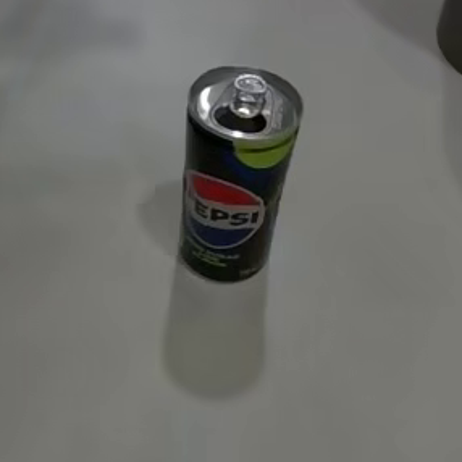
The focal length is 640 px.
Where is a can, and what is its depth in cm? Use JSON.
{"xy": [239, 139], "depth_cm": 26.5}
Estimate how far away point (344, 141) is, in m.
0.430
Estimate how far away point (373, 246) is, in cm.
37.7
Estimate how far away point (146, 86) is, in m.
0.437
